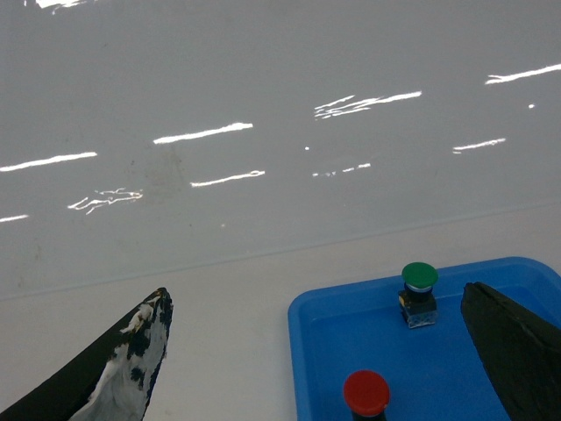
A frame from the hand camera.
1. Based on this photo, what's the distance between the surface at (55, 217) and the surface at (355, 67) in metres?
0.547
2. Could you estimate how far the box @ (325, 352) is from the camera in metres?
0.412
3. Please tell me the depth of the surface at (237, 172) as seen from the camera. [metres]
0.578
